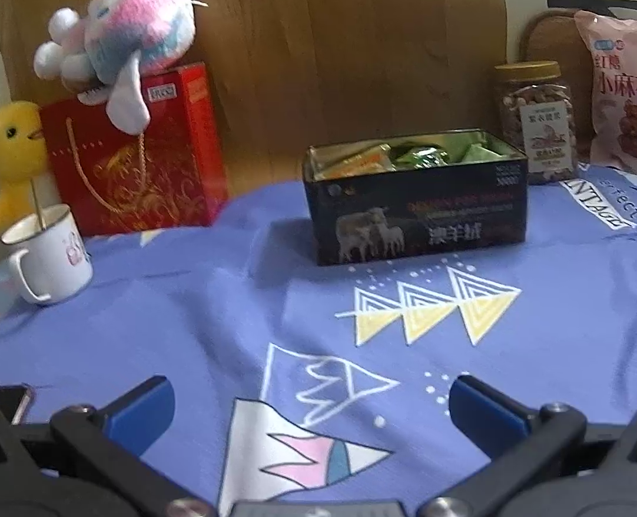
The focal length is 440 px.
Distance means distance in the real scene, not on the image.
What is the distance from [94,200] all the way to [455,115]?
0.49 metres

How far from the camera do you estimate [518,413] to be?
0.302 feet

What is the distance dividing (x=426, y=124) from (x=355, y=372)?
42.0 cm

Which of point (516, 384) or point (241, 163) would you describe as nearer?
point (516, 384)

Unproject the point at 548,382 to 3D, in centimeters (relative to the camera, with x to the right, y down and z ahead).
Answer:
(14.5, 7.6, 24.0)

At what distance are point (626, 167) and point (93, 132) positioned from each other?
0.69 meters

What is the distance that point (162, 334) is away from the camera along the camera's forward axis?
1.103 ft

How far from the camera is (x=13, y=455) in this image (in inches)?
2.47

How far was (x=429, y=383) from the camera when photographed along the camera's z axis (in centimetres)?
26.1

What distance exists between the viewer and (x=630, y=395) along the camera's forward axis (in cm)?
20.9

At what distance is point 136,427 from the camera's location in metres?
0.10

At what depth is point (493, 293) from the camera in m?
0.32

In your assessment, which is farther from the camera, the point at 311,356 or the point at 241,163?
the point at 241,163

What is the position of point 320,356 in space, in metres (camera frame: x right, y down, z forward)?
(0.001, 0.066, 0.292)

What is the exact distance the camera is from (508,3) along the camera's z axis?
480mm

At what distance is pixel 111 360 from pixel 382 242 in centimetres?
25.0

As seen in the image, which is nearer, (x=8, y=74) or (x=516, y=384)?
(x=516, y=384)

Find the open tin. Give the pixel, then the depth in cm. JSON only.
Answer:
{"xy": [415, 203], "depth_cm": 36.4}
